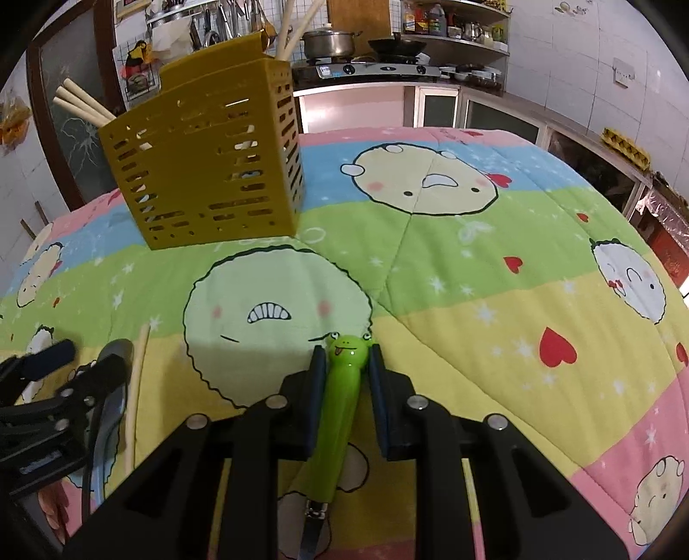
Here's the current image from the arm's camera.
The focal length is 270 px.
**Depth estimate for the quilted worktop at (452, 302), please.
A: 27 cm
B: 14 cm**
B: 14 cm

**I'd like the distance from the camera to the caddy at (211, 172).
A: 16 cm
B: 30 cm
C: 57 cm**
A: 16 cm

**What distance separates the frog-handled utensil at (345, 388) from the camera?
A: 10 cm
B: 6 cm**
A: 10 cm

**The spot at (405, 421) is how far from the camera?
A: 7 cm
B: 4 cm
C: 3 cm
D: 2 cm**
A: 7 cm

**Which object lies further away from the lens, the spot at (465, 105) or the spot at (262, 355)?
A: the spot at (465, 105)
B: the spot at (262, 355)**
A: the spot at (465, 105)

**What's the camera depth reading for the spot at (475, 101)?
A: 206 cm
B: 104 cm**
B: 104 cm

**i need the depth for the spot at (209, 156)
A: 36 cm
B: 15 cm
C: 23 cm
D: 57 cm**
B: 15 cm

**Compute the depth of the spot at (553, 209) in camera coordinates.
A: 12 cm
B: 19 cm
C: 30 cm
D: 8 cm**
B: 19 cm

